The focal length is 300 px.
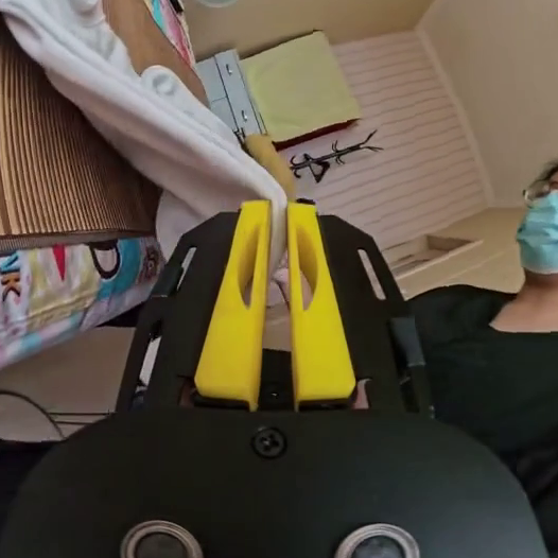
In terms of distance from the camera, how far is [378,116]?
2.90 m

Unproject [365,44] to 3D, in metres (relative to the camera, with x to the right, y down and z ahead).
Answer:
(1.032, -2.695, 2.666)

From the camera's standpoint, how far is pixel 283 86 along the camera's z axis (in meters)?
2.60

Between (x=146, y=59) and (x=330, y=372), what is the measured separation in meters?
1.07

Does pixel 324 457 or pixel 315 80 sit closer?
pixel 324 457

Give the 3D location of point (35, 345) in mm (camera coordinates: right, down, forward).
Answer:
(-307, 102, 309)

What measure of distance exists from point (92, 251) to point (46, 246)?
0.09m

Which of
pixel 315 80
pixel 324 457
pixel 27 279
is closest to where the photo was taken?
pixel 324 457

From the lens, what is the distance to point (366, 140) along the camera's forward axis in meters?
2.99

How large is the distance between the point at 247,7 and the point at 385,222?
104.34 inches

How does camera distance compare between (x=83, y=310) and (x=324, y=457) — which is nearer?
(x=324, y=457)

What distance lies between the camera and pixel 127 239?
46.4cm

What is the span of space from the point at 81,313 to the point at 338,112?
9.871 ft

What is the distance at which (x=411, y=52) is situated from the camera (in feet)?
8.71

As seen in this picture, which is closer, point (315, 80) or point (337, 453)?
point (337, 453)

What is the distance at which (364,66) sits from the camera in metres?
2.74

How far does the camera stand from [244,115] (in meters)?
2.54

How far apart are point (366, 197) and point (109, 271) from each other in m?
3.16

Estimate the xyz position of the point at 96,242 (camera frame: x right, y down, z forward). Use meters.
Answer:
(-0.268, -0.042, 0.389)

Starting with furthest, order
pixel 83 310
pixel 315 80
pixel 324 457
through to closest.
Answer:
pixel 315 80
pixel 83 310
pixel 324 457

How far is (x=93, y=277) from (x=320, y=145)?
310.2 cm

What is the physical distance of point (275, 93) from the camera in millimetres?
2629

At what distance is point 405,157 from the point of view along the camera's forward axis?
302.1 cm
